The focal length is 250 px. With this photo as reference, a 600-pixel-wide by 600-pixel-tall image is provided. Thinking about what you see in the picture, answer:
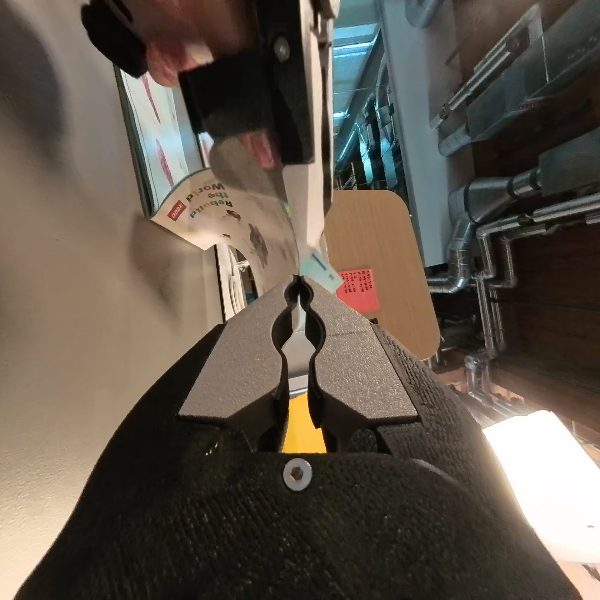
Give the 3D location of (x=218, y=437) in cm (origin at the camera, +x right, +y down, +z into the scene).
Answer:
(-2.0, 3.3, 6.0)

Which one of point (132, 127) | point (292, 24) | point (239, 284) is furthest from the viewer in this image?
point (239, 284)

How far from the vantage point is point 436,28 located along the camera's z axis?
2686 millimetres

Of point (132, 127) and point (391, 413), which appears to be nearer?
point (391, 413)

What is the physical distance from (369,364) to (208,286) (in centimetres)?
26.0

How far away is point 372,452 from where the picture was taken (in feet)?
0.19

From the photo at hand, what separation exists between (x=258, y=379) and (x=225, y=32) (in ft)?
0.43

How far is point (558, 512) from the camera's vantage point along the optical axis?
543mm

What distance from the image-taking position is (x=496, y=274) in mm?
2542

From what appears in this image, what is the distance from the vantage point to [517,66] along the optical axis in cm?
182.3

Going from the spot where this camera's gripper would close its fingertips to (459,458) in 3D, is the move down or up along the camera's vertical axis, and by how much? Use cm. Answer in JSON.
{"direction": "down", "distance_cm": 4.9}

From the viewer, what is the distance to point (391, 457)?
2.08 inches

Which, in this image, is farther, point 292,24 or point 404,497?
point 292,24

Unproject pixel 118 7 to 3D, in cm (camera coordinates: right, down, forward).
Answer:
(-8.0, -12.9, 11.1)

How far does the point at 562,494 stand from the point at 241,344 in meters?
0.84

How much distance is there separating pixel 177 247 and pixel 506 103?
9.284ft

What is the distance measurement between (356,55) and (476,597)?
17.723ft

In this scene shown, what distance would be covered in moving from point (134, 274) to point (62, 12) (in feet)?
0.46

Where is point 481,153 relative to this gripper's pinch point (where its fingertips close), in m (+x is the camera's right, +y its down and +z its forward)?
(1.995, -1.600, 2.615)

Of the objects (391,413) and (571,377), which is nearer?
(391,413)

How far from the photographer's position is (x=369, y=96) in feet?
12.73

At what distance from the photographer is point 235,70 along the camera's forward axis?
0.10m

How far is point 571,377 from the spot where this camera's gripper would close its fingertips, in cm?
329.0

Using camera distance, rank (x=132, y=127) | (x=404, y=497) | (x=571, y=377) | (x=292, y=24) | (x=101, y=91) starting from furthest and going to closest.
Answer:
1. (x=571, y=377)
2. (x=132, y=127)
3. (x=101, y=91)
4. (x=292, y=24)
5. (x=404, y=497)

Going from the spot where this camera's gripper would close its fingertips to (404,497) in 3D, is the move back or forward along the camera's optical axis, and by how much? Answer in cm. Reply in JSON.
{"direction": "back", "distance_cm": 10.6}

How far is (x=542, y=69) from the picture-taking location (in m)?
1.67

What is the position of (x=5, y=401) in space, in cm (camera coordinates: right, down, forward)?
(-8.7, 3.0, 7.4)
